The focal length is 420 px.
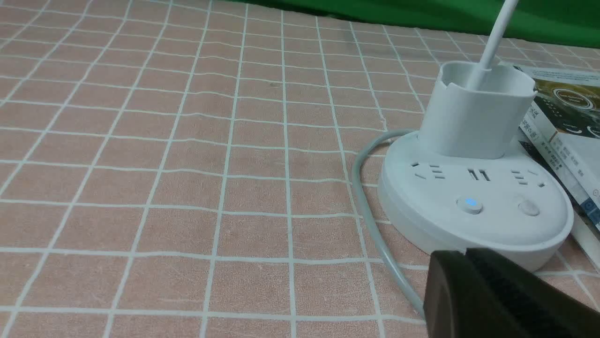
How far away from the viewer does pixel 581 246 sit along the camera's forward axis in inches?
12.10

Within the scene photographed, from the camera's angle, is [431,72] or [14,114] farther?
[431,72]

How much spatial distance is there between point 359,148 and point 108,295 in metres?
0.233

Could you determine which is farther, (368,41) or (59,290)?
(368,41)

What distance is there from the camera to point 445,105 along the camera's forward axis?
309 millimetres

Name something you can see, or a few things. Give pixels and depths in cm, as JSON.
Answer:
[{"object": "buttons", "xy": [469, 205], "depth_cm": 28.5}]

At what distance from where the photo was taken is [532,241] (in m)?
0.272

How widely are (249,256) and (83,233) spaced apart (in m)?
0.110

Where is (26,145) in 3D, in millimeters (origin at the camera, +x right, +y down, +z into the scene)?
(-222, -23, 343)

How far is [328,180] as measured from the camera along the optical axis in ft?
1.122

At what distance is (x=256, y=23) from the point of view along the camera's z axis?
592mm

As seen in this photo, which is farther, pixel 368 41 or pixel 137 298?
pixel 368 41

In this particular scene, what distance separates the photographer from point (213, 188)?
1.058 ft

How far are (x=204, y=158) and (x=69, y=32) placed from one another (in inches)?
12.02

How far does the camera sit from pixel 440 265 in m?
0.108

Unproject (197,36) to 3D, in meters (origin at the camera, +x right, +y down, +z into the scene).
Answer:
(-0.133, -0.175, 0.540)

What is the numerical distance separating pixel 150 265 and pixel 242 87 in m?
0.241

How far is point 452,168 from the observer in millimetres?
319
